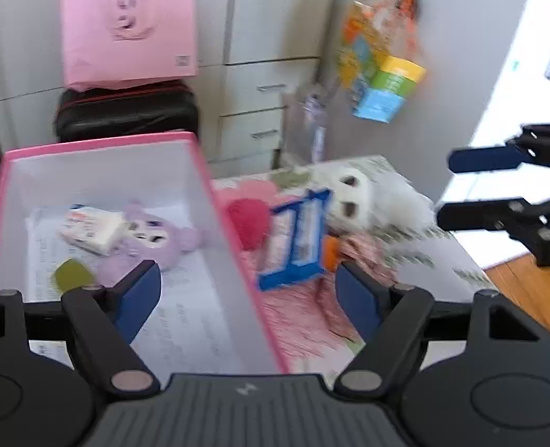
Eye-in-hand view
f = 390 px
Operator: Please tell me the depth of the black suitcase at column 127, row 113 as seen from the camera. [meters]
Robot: Approximately 0.817 meters
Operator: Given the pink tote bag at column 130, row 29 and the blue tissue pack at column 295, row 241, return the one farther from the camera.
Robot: The pink tote bag
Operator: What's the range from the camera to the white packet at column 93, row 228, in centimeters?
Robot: Approximately 37.1 centimeters
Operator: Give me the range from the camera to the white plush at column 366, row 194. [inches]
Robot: Approximately 18.1 inches
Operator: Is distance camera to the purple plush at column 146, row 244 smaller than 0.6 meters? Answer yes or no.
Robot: Yes
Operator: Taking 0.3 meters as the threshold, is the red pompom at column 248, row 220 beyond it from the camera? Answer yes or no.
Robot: Yes
